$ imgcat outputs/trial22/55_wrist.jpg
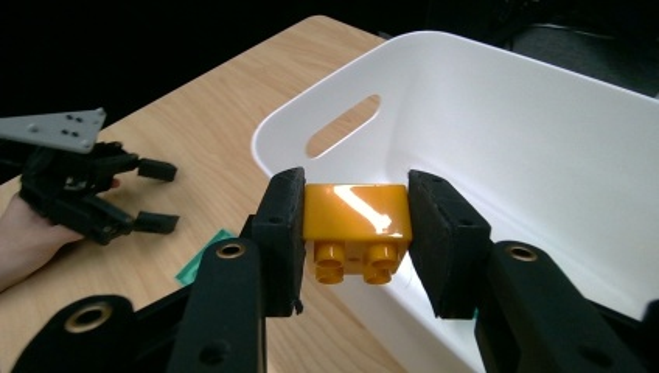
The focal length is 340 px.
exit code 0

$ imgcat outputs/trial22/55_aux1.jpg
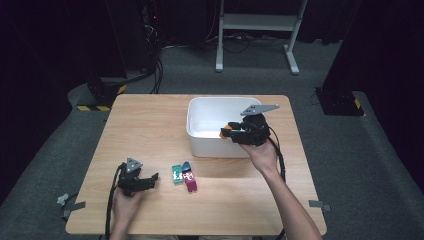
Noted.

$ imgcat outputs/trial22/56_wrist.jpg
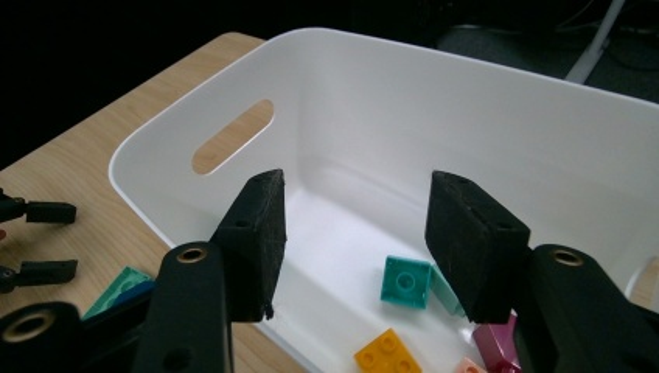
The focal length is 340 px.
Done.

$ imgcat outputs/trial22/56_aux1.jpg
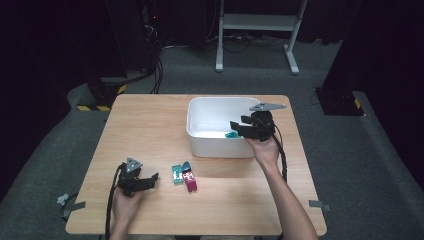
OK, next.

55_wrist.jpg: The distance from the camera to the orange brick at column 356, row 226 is 3.8 in.
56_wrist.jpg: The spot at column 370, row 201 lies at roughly 12.6 in from the camera.
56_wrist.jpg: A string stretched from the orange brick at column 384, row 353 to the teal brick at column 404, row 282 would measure 2.0 in.
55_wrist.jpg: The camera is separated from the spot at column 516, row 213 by 11.9 in.
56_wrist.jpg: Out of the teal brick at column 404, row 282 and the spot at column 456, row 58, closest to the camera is the spot at column 456, row 58.
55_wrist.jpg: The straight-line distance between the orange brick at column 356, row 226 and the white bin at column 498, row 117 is 8.5 in.
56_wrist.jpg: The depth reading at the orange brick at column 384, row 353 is 8.7 in.
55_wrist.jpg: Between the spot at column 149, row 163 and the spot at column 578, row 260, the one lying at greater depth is the spot at column 149, row 163.
